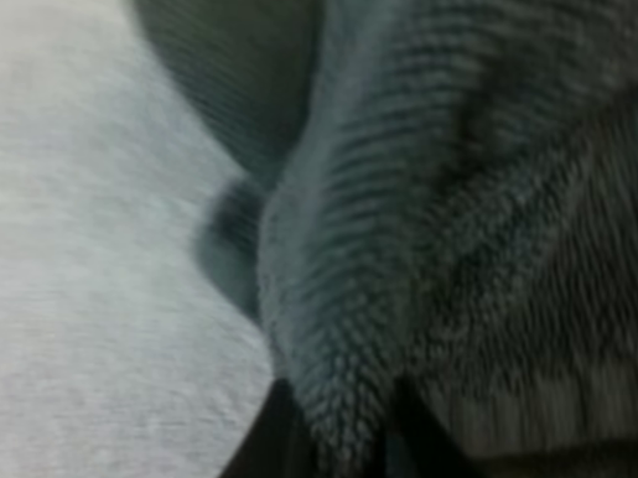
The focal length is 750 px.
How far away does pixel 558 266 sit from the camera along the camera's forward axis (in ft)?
0.57

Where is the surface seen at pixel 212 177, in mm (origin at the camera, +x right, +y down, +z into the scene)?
(-31, -18, 220)

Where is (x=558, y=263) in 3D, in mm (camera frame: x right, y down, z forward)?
(54, 6, 173)

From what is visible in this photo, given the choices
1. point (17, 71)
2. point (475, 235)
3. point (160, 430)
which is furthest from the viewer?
point (17, 71)

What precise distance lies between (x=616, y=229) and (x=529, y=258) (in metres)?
0.02

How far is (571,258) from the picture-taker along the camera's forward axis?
6.84 inches

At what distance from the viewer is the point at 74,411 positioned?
23.2cm

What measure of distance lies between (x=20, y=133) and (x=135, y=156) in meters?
0.05

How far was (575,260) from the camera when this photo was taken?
0.17 meters

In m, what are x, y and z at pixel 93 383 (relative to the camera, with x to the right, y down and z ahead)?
(-0.069, 0.045, 0.230)

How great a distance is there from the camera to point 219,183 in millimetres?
219

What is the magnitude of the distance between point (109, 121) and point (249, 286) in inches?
2.91

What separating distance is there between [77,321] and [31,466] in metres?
0.05

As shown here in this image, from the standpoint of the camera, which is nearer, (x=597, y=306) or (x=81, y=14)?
(x=597, y=306)

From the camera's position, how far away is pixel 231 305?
0.21 m

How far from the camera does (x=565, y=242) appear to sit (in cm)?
17.3

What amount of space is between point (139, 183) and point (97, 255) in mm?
27

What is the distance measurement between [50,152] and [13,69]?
3.5cm

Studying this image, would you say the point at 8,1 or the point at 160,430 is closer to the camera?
the point at 160,430

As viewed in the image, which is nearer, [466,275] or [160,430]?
[466,275]

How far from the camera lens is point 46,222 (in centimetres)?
24.6

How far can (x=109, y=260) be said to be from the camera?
0.764ft

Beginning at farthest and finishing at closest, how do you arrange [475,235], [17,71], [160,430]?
[17,71] > [160,430] > [475,235]
